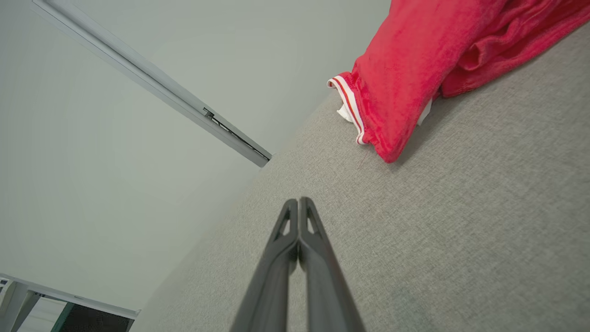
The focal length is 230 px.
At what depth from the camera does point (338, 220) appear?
21.6cm

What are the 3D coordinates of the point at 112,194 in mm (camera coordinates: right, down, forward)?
(-624, 30, 771)

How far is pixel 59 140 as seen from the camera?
2.139ft

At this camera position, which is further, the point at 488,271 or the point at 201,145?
the point at 201,145

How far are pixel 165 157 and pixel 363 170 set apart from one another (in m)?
0.721

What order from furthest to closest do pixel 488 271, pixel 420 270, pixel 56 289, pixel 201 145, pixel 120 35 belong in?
pixel 56 289, pixel 201 145, pixel 120 35, pixel 420 270, pixel 488 271

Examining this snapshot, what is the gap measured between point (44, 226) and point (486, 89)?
4.020ft

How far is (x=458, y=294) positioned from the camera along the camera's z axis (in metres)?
0.127

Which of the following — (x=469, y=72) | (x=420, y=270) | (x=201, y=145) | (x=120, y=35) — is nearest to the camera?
(x=420, y=270)

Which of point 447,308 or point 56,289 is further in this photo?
point 56,289

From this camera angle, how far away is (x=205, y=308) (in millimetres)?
307

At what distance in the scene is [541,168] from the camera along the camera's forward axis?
12.7cm

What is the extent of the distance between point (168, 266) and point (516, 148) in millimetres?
1157

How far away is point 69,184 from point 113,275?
0.458 m

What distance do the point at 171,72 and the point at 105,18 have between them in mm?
185

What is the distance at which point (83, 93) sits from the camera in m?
0.608

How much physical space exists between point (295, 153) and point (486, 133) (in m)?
0.252

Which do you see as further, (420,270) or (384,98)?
(384,98)

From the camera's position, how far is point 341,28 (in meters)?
0.653

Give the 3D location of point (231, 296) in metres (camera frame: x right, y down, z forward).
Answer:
(-0.076, 0.135, 0.277)

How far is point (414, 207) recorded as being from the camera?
0.170 meters

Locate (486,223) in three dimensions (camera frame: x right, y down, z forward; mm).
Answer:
(116, 23, 134)

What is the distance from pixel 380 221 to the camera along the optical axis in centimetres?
18.4
